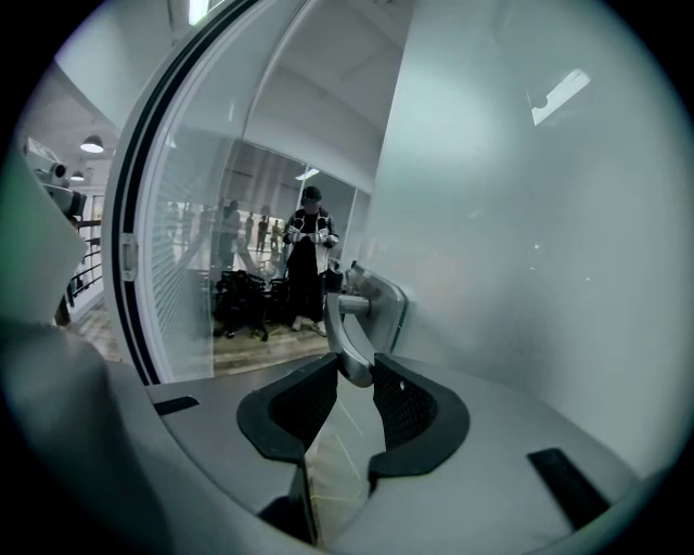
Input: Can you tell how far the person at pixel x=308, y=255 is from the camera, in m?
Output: 1.545 m.
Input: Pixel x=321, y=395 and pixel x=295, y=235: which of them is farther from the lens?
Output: Pixel x=295, y=235.
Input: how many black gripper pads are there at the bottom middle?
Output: two
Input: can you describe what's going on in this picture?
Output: it's a fisheye view over a gripper with dark jaws, pointed at a metal handle next to some glass and a pale frosted panel. someone in a cap and a black and white jacket is standing further back, looking down at their hands. there's a wood-look floor and a cluster of dark stuff beside them.
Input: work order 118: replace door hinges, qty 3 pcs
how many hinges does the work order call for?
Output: 3 pcs
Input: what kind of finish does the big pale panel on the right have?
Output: smooth and frosted-looking
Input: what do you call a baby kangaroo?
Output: a joey
